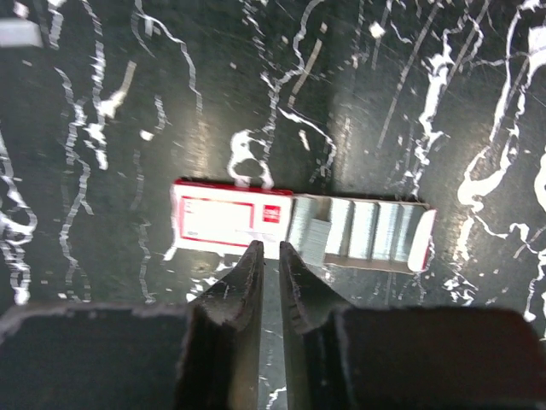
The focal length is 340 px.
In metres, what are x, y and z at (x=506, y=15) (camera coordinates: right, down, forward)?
(0.111, -0.093, 0.160)

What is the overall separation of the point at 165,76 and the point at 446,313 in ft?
0.614

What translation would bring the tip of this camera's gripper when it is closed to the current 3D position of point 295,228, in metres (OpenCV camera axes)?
(0.013, -0.008, 0.042)

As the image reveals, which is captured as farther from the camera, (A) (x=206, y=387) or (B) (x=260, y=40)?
(B) (x=260, y=40)

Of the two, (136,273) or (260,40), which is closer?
(260,40)

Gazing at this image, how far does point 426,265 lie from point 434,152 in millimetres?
68

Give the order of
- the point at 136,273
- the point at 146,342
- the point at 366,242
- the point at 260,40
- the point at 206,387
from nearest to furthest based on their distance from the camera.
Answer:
the point at 146,342 < the point at 206,387 < the point at 260,40 < the point at 366,242 < the point at 136,273

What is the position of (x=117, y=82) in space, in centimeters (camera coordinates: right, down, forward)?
(-8.9, -7.1, 18.6)

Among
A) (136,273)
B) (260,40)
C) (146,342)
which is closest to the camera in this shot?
(146,342)

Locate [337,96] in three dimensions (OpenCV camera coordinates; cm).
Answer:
(3.3, -6.0, 17.8)

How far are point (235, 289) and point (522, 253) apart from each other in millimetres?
187

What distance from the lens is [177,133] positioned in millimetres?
191

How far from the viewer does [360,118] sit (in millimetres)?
180

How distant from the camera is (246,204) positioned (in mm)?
188

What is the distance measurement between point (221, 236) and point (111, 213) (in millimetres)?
75

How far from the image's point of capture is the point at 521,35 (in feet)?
0.532

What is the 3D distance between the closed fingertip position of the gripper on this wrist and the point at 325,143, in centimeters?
7.2

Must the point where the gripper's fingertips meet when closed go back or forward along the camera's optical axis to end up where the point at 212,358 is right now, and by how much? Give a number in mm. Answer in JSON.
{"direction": "back", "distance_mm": 96}

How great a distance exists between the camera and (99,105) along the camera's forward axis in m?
0.190

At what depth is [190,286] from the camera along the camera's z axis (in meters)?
0.221

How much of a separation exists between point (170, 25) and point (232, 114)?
2.19 inches

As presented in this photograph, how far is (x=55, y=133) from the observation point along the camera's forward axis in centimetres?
19.8

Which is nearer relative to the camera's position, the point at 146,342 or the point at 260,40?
the point at 146,342

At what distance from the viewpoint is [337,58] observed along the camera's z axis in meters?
0.172

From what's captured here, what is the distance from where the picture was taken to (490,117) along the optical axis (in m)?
0.174

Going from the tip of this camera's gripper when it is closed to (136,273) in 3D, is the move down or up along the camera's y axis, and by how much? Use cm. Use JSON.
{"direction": "down", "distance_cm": 2.4}

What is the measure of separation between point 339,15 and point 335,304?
149 millimetres
